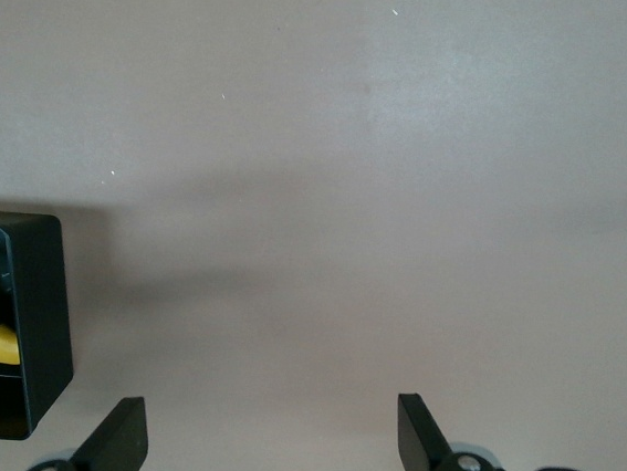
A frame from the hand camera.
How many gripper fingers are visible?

Two gripper fingers are visible.

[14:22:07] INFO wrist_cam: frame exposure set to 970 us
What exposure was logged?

970 us

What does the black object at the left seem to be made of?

Plastic, it seems

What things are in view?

Black box-like object, something yellow inside it, gripper fingers, plain surface

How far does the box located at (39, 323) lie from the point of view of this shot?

About 45.7 cm

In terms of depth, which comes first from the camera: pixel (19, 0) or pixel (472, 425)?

Pixel (19, 0)

